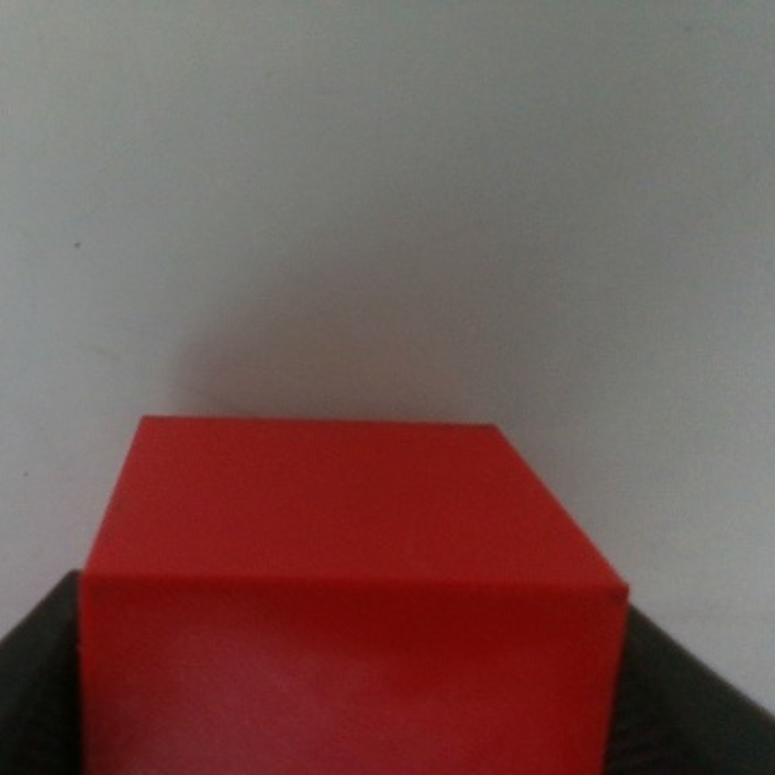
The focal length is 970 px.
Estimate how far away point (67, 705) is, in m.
0.10
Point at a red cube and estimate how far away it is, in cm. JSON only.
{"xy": [354, 595], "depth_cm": 9.8}
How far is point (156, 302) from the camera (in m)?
0.14
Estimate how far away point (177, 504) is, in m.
0.11
